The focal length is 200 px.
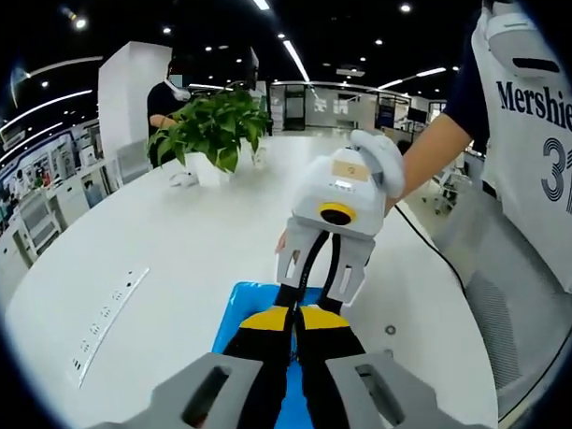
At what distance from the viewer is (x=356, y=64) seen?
148.49 inches

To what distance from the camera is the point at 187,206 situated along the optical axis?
51.7 centimetres

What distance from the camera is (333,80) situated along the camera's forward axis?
200.37 inches

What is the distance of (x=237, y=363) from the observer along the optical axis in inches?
2.03

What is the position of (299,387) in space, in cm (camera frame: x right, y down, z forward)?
(1.2, 18.1, 14.7)

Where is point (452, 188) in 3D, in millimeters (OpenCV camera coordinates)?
(2133, -353, 1841)

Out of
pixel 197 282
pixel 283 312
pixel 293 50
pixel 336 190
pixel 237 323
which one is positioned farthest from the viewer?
pixel 293 50

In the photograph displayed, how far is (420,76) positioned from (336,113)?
2921 mm

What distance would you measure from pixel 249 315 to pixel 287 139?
148.9cm

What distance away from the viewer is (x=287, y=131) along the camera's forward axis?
18.998 ft

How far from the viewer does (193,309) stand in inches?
9.26

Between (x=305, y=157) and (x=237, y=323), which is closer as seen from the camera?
(x=237, y=323)

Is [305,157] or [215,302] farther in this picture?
[305,157]

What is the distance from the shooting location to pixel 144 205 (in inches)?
21.20

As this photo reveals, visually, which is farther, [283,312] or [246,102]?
[246,102]

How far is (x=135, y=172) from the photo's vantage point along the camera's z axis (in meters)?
1.796

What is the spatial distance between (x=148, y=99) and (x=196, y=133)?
1118 mm

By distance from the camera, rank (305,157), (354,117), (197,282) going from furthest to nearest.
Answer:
1. (354,117)
2. (305,157)
3. (197,282)

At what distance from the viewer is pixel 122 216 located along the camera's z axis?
1.556ft

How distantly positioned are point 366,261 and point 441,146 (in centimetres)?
23.0

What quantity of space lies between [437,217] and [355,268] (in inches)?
98.94

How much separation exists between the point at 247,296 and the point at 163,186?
671mm

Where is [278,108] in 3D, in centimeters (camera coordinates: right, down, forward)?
(-27.2, -335.8, 563.3)
